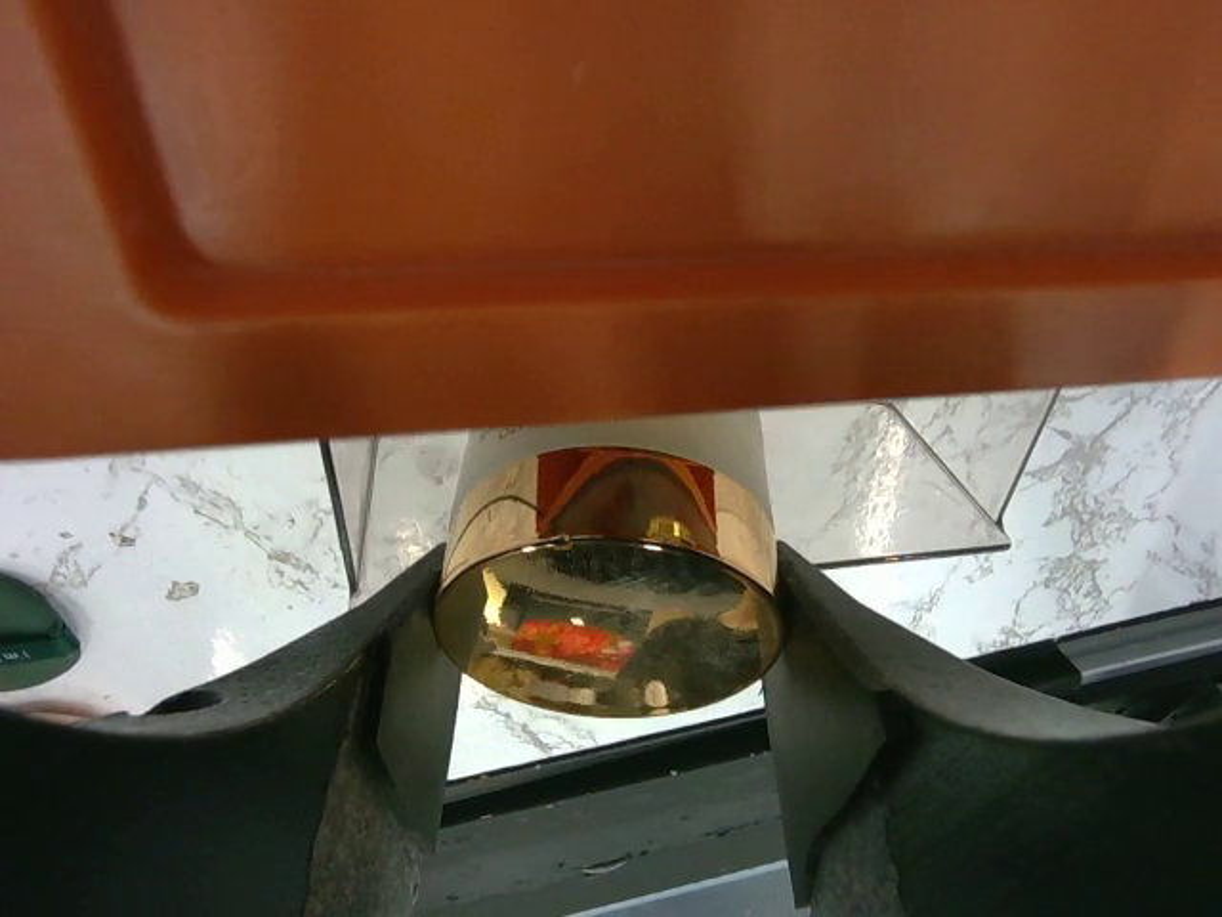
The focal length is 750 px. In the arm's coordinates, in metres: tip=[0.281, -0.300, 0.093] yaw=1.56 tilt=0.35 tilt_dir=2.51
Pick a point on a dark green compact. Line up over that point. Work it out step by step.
Dark green compact: pixel (41, 648)
Going straight down, the gripper lands at: (613, 555)
Offset right in the image ~ -0.162 m
Offset up in the image ~ -0.073 m
Image right, in the arm's axes = (cos(yaw), sin(yaw)) = (cos(1.56), sin(1.56)) = (0.011, 1.000)
Image up, in the arm's axes = (-sin(yaw), cos(yaw)) = (-1.000, 0.011)
Move = offset right * image right + offset up * image up = -0.162 * (0.011, 1.000) + (-0.073) * (-1.000, 0.011) = (0.071, -0.163) m
Target = tip + move = (0.281, -0.300) + (0.071, -0.163) = (0.352, -0.463) m
Distance to move = sqrt(0.071**2 + (-0.163)**2) = 0.178 m
Lined up already (within 0.02 m)? 0.178 >= 0.02, so no
